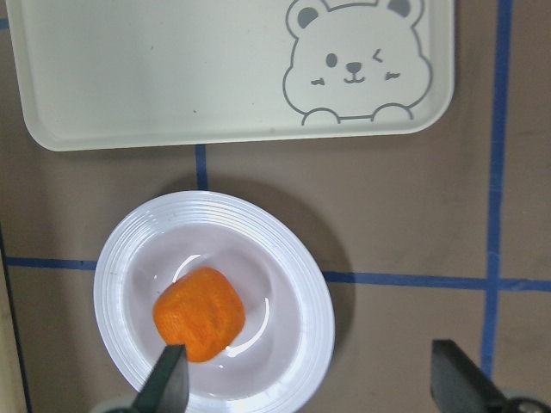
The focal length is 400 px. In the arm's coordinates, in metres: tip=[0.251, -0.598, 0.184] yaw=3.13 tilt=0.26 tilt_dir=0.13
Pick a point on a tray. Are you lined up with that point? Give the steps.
Tray: pixel (121, 73)
Going straight down, the gripper lands at: (347, 248)
Offset right in the picture ≈ -0.198 m
Offset up in the picture ≈ 0.154 m
Picture right, in the arm's axes = (cos(yaw), sin(yaw)) = (cos(3.13), sin(3.13)) = (-1.000, 0.012)
Picture up, in the arm's axes = (-sin(yaw), cos(yaw)) = (-0.012, -1.000)
Move = offset right × picture right + offset up × picture up = -0.198 × (-1.000, 0.012) + 0.154 × (-0.012, -1.000) = (0.196, -0.156) m
Goal = tip + move = (0.251, -0.598) + (0.196, -0.156) = (0.447, -0.754) m
Length of the move = √(0.196² + (-0.156)²) = 0.251 m
Lined up (within 0.02 m)? 0.251 ≥ 0.02, so no
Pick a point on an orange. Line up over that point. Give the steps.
Orange: pixel (200, 311)
Going straight down, the gripper lands at: (347, 248)
Offset right in the picture ≈ -0.110 m
Offset up in the picture ≈ -0.044 m
Picture right, in the arm's axes = (cos(yaw), sin(yaw)) = (cos(3.13), sin(3.13)) = (-1.000, 0.012)
Picture up, in the arm's axes = (-sin(yaw), cos(yaw)) = (-0.012, -1.000)
Move = offset right × picture right + offset up × picture up = -0.110 × (-1.000, 0.012) + (-0.044) × (-0.012, -1.000) = (0.111, 0.043) m
Goal = tip + move = (0.251, -0.598) + (0.111, 0.043) = (0.362, -0.555) m
Length of the move = √(0.111² + 0.043²) = 0.119 m
Already lined up (within 0.02 m)? 0.119 ≥ 0.02, so no
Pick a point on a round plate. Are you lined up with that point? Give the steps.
Round plate: pixel (274, 365)
Going straight down, the gripper lands at: (347, 248)
Offset right in the picture ≈ -0.063 m
Offset up in the picture ≈ -0.108 m
Picture right, in the arm's axes = (cos(yaw), sin(yaw)) = (cos(3.13), sin(3.13)) = (-1.000, 0.012)
Picture up, in the arm's axes = (-sin(yaw), cos(yaw)) = (-0.012, -1.000)
Move = offset right × picture right + offset up × picture up = -0.063 × (-1.000, 0.012) + (-0.108) × (-0.012, -1.000) = (0.064, 0.107) m
Goal = tip + move = (0.251, -0.598) + (0.064, 0.107) = (0.315, -0.491) m
Length of the move = √(0.064² + 0.107²) = 0.125 m
Lined up (within 0.02 m)? 0.125 ≥ 0.02, so no
